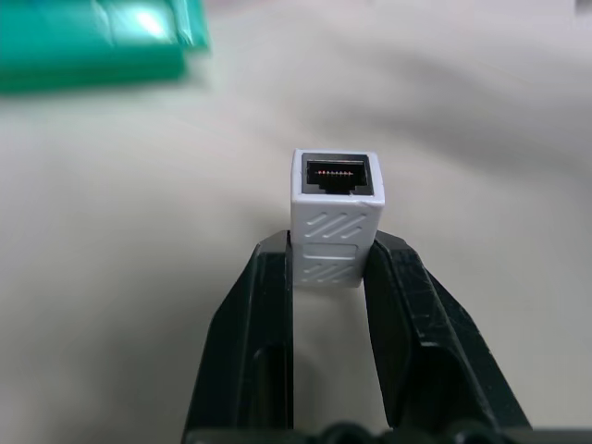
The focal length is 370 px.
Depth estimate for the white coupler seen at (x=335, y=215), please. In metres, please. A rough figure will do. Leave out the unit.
0.08
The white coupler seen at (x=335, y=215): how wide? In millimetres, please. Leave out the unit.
20
